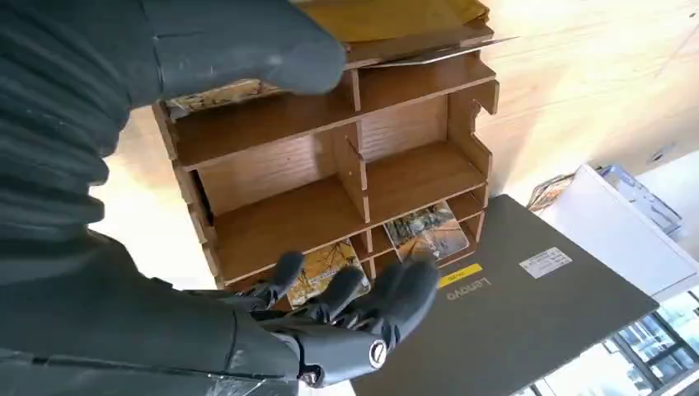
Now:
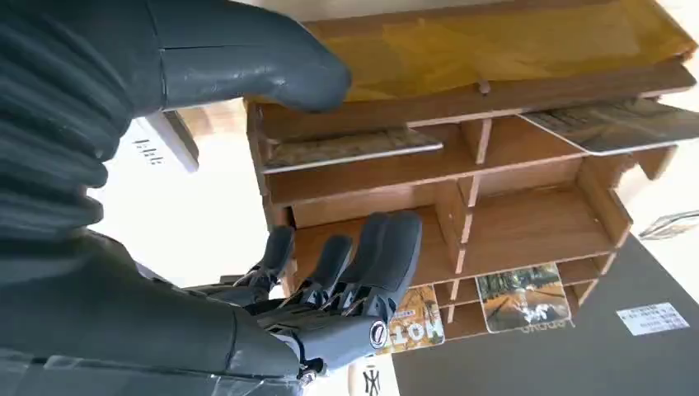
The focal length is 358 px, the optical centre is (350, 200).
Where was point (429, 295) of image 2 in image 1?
[349, 252]
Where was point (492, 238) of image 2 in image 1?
[391, 190]
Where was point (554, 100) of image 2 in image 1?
[400, 50]
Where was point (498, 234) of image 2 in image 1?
[395, 187]
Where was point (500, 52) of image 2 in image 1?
[355, 24]
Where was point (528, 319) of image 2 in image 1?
[436, 254]
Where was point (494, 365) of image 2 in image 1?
[431, 335]
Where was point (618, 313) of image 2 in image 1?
[521, 264]
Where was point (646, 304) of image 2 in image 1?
[540, 252]
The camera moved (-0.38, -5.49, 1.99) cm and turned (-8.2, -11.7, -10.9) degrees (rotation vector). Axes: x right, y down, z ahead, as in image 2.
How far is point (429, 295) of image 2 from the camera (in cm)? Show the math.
Match in image 1: (349, 252)
Lens distortion: small
Without the rotation = (349, 252) rotated by (8.2, 11.7, 10.9) degrees = (417, 207)
Shift in y = 207 - 295 = -88 px
Pixels from centre = 207 - 200 = 7 px
Depth = (focal length × move down - pixels from centre × move ahead) / shift = (358 × (-5.49) - 7 × 1.99) / (-88) = (-1965.42 - 13.93) / (-88) = -1979.35 / (-88) = 22.5 cm
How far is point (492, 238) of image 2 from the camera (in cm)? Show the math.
Match in image 1: (391, 190)
Lens distortion: small
Without the rotation = (391, 190) rotated by (8.2, 11.7, 10.9) degrees = (475, 152)
Shift in y = 152 - 238 = -86 px
Pixels from centre = 152 - 200 = -48 px
Depth = (focal length × move down - pixels from centre × move ahead) / shift = (358 × (-5.49) - (-48) × 1.99) / (-86) = (-1965.42 - (-95.52)) / (-86) = -1869.9 / (-86) = 21.7 cm
